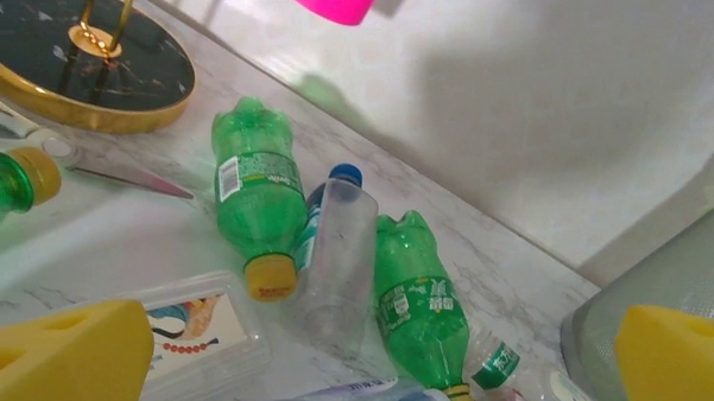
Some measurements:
Does the scissors appear somewhere other than left of the photo's centre? Answer: No.
If the scissors were nudged away from the picture's centre line, which way would it travel, right or left? Answer: Left.
